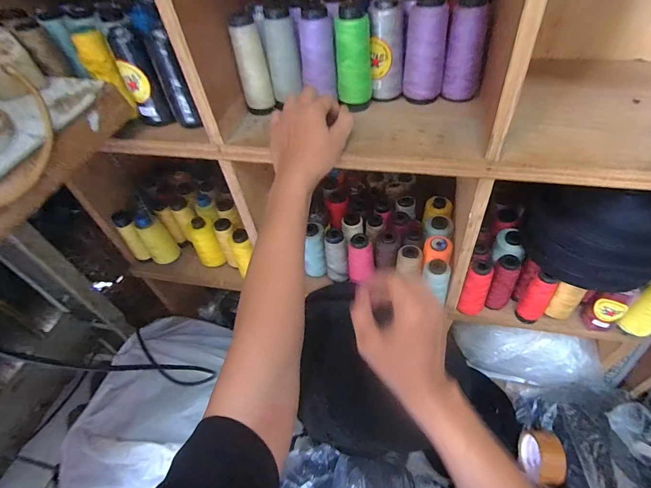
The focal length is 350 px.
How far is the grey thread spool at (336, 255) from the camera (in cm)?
65.0
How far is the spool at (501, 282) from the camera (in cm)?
59.9
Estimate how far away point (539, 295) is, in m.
0.564
